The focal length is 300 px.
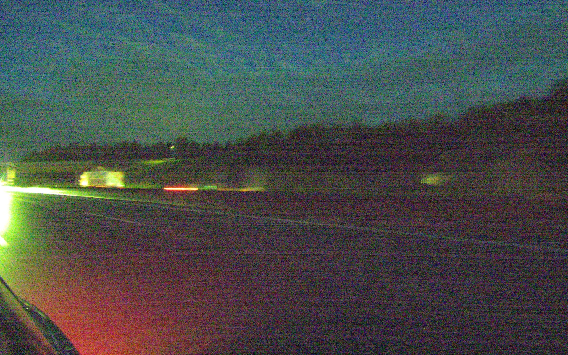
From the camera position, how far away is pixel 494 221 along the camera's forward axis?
7617mm

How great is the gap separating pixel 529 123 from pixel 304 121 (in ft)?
113

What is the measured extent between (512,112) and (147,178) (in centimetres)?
7323

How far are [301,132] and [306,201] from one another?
122 feet

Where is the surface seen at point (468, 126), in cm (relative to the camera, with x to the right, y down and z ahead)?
(2002, -518, 3123)

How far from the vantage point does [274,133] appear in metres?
55.9

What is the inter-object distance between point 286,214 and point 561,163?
28.0 metres

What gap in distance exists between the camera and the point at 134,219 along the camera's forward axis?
38.0 feet

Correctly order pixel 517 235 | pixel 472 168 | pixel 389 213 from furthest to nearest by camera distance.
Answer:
pixel 472 168 → pixel 389 213 → pixel 517 235

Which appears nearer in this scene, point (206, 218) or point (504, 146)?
point (206, 218)

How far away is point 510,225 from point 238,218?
8414 millimetres

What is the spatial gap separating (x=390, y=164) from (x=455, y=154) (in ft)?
24.4

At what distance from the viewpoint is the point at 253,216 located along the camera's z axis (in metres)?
11.6

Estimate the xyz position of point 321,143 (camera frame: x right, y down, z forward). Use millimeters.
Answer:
(6536, -4925, 45672)

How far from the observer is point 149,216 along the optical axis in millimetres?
12312

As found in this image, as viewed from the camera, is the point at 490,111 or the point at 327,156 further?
the point at 327,156

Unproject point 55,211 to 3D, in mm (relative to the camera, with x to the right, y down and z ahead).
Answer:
(-11422, 1762, 15038)

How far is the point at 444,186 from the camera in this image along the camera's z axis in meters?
28.8

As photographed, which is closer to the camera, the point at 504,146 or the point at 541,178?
the point at 541,178

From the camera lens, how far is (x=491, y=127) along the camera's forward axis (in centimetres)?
2939

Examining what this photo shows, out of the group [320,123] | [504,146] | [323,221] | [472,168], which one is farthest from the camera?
[320,123]

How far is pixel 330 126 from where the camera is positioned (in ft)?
158

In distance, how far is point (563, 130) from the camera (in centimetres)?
2545
